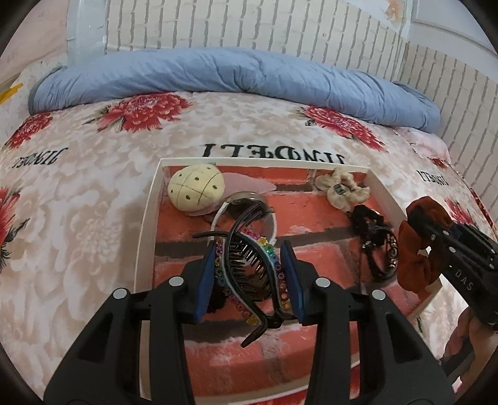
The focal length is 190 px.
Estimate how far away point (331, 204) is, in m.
0.231
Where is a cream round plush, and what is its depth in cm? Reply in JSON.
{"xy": [198, 186], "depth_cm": 17.7}
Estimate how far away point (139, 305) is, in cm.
6.3
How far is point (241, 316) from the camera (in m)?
0.134
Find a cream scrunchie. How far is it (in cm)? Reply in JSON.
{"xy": [343, 192], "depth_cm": 24.5}
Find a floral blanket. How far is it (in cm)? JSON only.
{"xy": [97, 187], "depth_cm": 20.0}
